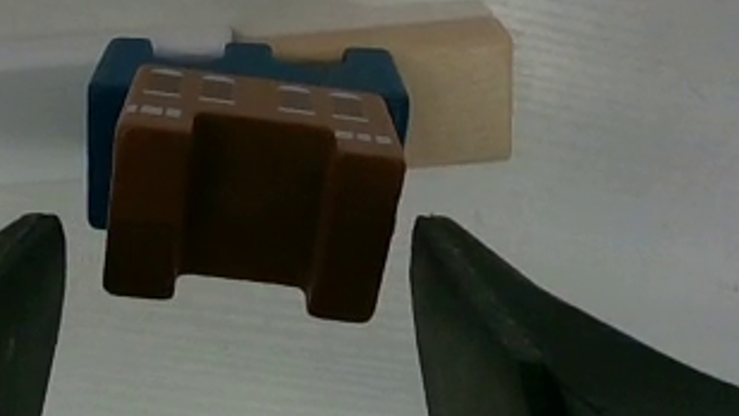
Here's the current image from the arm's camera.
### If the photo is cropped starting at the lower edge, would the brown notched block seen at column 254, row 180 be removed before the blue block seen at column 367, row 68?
Yes

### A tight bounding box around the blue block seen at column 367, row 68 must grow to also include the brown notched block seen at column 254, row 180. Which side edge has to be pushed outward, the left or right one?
Left

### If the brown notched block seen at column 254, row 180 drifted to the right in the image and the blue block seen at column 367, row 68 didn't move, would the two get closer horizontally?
Yes

